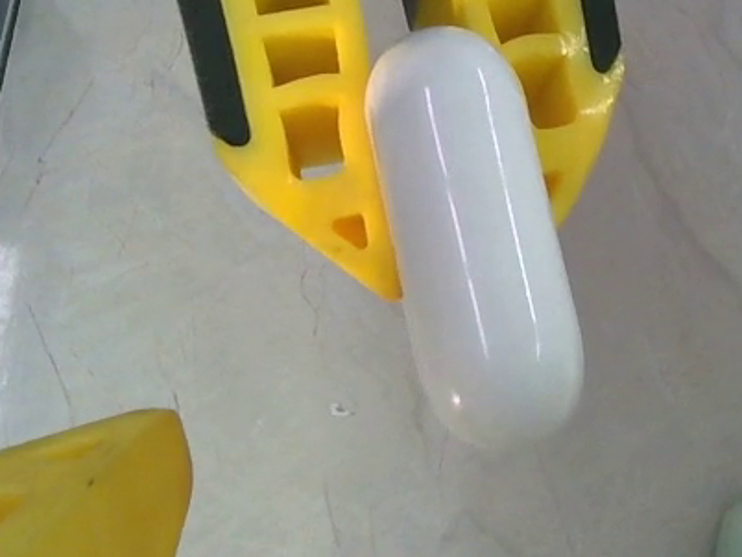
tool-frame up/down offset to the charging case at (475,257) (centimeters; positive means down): -2
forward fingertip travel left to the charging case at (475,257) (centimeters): 1
